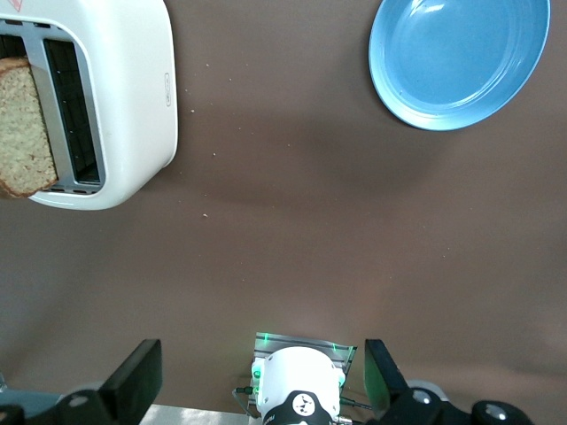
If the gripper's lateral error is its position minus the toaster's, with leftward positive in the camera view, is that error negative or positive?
negative
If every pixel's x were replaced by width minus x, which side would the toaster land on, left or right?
right
